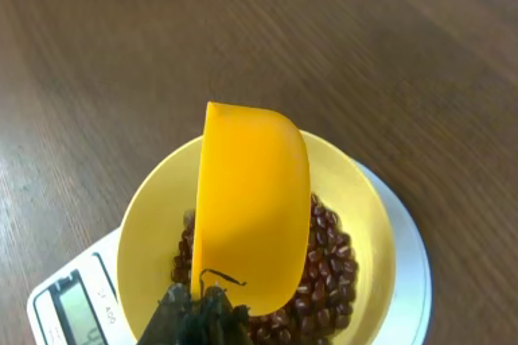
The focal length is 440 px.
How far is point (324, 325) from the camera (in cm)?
19.7
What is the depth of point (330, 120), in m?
0.294
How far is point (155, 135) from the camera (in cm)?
32.8
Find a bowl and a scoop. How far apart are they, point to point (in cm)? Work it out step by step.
Bowl: at (164, 200), depth ≈ 22.2 cm
Scoop: at (253, 166), depth ≈ 11.2 cm
Difference in the image plane ≈ 3.8 cm
Depth difference = 22.2 − 11.2 = 11.0 cm
Straight-line distance = √(difference in the image plane² + depth difference²) = √(3.8² + 11.0²) = 11.6 cm
